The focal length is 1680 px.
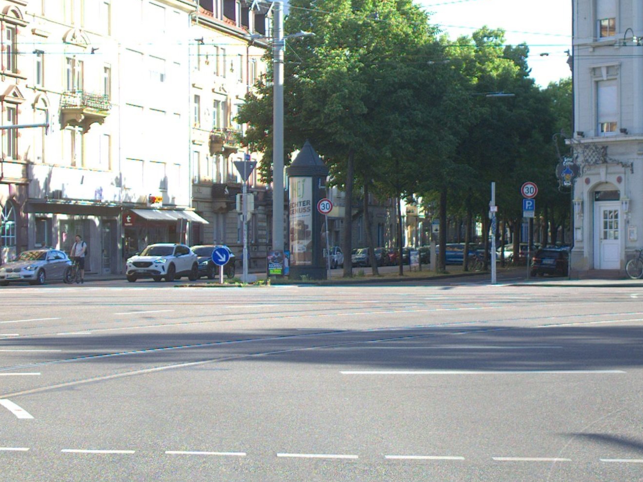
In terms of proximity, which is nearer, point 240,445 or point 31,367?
point 240,445

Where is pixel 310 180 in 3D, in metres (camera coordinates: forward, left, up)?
(65.27, 0.41, 2.31)

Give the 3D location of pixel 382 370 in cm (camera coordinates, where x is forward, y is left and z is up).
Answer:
(1740, -63, -133)

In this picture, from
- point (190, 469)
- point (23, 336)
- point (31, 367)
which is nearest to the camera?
point (190, 469)

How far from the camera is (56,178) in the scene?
254 ft

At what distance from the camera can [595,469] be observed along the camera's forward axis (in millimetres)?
10585

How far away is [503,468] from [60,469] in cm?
279

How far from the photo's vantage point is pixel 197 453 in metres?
10.9

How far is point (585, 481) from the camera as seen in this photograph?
10167mm

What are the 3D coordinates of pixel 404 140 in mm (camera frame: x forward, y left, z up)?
(68631, -3360, 4058)

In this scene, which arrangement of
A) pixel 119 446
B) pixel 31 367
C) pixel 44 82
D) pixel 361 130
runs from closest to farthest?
pixel 119 446, pixel 31 367, pixel 361 130, pixel 44 82

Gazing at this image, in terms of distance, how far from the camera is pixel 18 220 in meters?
74.3

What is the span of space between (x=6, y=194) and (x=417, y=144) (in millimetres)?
18330

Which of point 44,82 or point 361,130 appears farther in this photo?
point 44,82

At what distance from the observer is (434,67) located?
228 ft

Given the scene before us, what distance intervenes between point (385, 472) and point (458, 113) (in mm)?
59494

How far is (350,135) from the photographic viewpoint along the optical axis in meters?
69.8

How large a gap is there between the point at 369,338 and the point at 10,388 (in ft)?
26.0

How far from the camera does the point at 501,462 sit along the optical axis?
1090cm

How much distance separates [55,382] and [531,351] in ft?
22.2

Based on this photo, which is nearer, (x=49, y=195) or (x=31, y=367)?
(x=31, y=367)

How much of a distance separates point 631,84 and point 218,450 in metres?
49.5

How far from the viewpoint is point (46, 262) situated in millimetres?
65444
